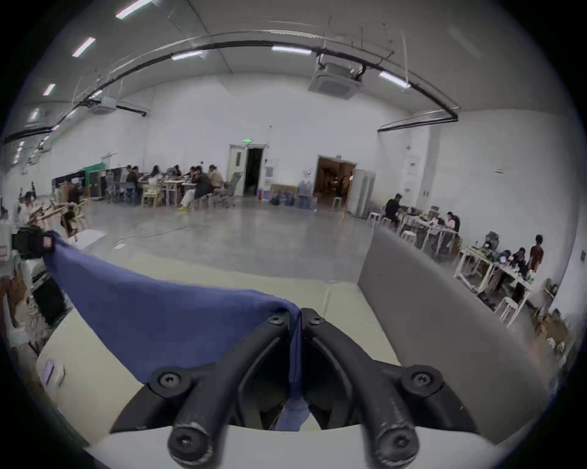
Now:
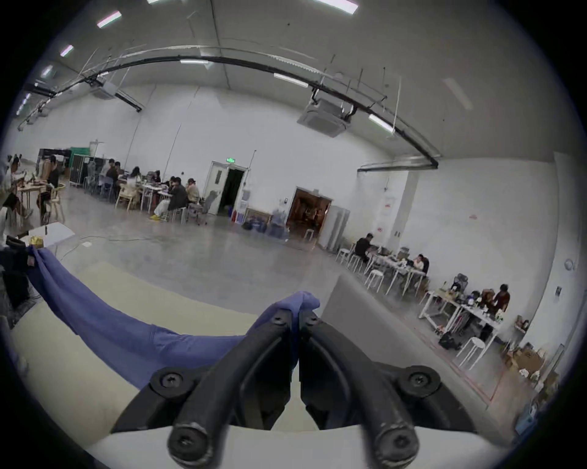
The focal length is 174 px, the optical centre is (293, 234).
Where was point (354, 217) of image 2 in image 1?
[380, 179]
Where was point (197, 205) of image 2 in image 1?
[222, 190]
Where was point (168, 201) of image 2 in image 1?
[193, 190]
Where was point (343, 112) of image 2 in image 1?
[353, 73]
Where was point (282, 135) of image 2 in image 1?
[294, 107]
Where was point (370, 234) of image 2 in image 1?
[398, 195]
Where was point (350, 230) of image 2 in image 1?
[378, 192]
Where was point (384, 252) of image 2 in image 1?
[414, 213]
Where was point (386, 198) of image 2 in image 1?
[410, 156]
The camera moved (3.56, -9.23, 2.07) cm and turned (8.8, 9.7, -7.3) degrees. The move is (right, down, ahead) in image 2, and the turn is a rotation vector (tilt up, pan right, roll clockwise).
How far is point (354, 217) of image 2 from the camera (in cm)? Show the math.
Match in image 1: (380, 179)
Lens distortion: too large to triangulate
Estimated depth ≈ 761.1 cm
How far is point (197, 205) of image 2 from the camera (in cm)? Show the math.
Match in image 1: (222, 190)
Lens distortion: too large to triangulate
Estimated depth ≈ 459.2 cm
